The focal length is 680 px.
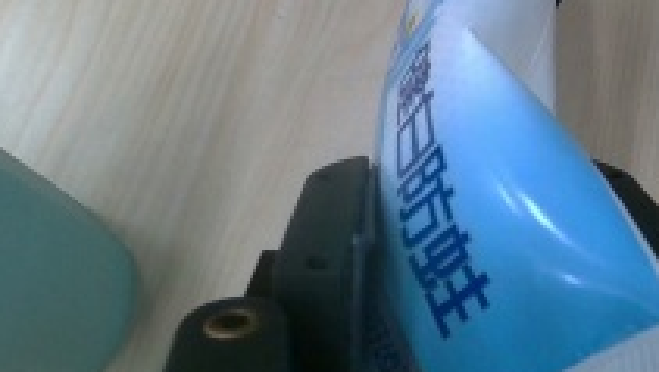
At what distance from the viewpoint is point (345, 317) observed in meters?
0.076

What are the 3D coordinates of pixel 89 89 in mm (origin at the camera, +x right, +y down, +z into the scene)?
(-91, -37, 270)

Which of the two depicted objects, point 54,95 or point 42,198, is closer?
point 42,198

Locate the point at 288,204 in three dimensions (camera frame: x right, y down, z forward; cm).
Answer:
(-1.3, 0.6, 23.1)

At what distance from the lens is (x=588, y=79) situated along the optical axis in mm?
217

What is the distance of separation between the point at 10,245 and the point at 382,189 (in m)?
0.118

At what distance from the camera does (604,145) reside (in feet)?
0.685

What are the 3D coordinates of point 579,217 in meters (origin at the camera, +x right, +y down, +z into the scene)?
(0.027, 0.003, 0.070)

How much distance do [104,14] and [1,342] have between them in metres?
0.149

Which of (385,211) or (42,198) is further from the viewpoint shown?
(42,198)

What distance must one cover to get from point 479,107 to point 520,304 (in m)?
0.023

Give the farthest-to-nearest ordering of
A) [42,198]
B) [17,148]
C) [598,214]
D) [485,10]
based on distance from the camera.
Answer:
[17,148] > [42,198] > [485,10] > [598,214]

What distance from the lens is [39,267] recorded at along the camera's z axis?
184 millimetres

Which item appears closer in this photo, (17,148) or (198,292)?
(198,292)

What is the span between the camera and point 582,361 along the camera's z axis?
6.7cm

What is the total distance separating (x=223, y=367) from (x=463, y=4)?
0.186 feet

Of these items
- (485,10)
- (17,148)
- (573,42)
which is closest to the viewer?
(485,10)

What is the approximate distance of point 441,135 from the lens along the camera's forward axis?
8.1 cm

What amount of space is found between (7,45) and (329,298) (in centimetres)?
26.0

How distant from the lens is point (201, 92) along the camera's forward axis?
0.256 metres

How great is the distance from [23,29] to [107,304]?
0.136m

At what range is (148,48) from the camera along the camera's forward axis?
10.62 inches

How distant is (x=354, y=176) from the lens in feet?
0.322
